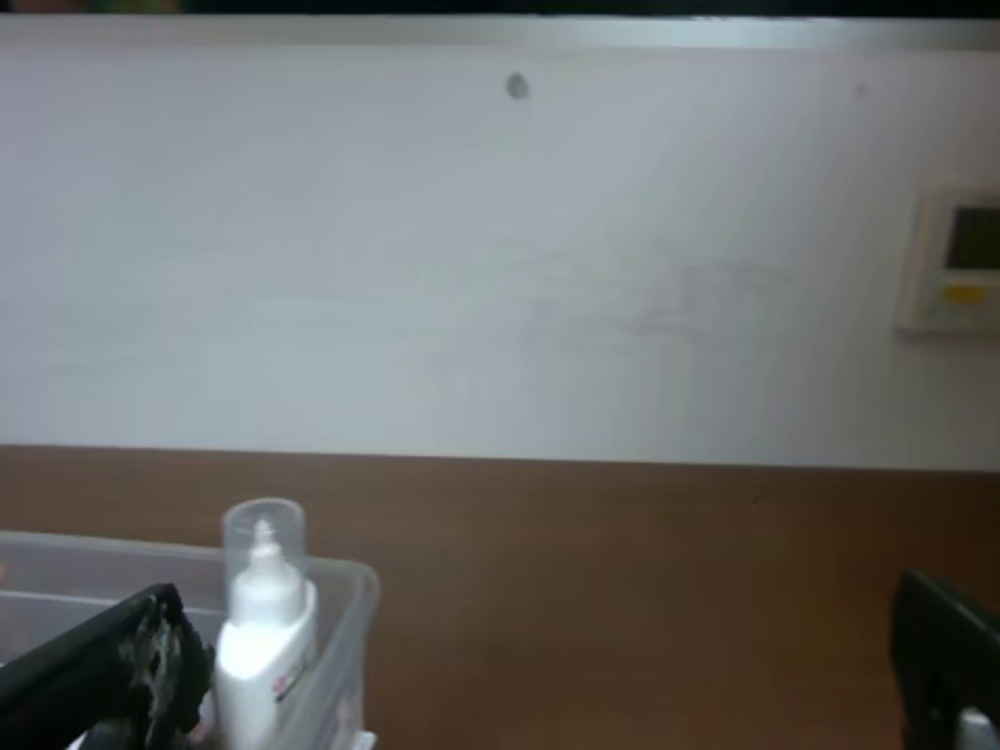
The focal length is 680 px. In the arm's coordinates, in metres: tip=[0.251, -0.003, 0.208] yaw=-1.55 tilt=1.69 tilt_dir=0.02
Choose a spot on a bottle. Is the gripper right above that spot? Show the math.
Bottle: pixel (265, 642)
Where the gripper would land: below the picture
Error right in the picture ≈ -0.094 m
Error up in the picture ≈ 0.136 m
Picture right, in the arm's axes = (cos(yaw), sin(yaw)) = (cos(-1.55), sin(-1.55)) = (0.021, -1.000)
Picture up, in the arm's axes = (-sin(yaw), cos(yaw)) = (1.000, 0.021)
Move = error right × picture right + error up × picture up = -0.094 × (0.021, -1.000) + 0.136 × (1.000, 0.021) = (0.134, 0.097) m
Goal = tip + move = (0.251, -0.003) + (0.134, 0.097) = (0.385, 0.094) m
Length of the move = √(0.134² + 0.097²) = 0.165 m
Lined up (within 0.02 m)? 0.165 ≥ 0.02, so no
